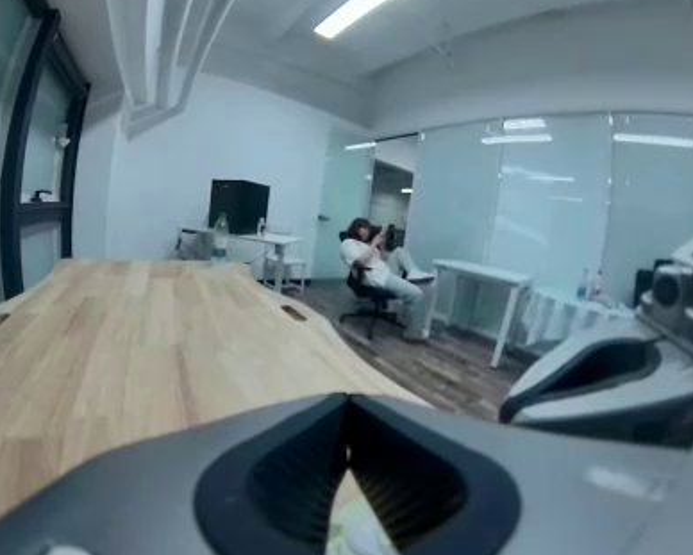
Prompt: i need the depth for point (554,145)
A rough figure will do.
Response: 2.1 m

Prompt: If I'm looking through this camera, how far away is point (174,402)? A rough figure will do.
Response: 0.3 m

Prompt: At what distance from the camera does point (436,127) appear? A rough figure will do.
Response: 3.1 m

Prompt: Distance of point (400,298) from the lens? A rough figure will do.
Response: 2.4 m

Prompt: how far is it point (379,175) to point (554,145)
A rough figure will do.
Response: 2.6 m

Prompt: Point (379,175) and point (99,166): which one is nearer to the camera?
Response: point (99,166)

